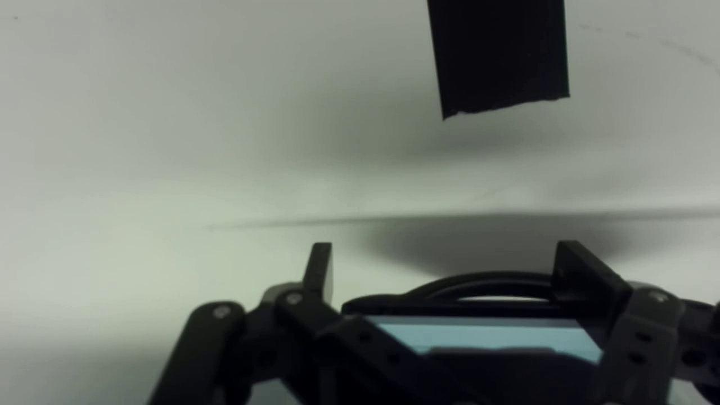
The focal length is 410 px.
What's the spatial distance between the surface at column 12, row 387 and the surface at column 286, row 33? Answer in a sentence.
The Euclidean distance from the surface at column 12, row 387 to the surface at column 286, row 33 measures 28 cm.
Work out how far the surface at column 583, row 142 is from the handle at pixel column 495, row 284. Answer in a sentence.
The Euclidean distance from the surface at column 583, row 142 to the handle at pixel column 495, row 284 measures 7 cm.
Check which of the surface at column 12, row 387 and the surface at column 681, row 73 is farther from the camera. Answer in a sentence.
Comparing how far the surface at column 12, row 387 and the surface at column 681, row 73 are from the camera, the farther is the surface at column 12, row 387.
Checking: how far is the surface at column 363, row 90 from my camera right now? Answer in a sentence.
The surface at column 363, row 90 has a depth from the camera of 17 cm.
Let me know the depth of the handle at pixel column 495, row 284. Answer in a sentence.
The handle at pixel column 495, row 284 has a depth from the camera of 19 cm.
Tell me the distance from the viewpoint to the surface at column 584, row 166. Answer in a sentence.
The surface at column 584, row 166 has a depth from the camera of 17 cm.
